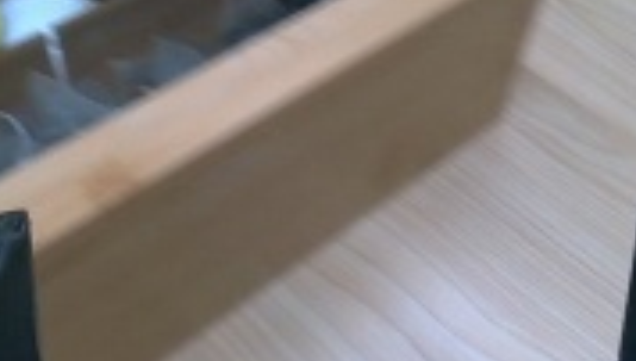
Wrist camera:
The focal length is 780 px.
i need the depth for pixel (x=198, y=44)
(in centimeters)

28.1 cm.

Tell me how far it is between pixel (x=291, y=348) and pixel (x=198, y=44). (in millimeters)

113 mm.

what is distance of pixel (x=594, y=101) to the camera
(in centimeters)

33.8 cm.

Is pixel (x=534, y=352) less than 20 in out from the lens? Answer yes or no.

Yes.

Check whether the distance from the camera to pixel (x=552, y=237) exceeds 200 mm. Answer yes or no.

Yes.

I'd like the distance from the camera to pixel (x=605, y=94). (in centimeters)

34.2 cm.

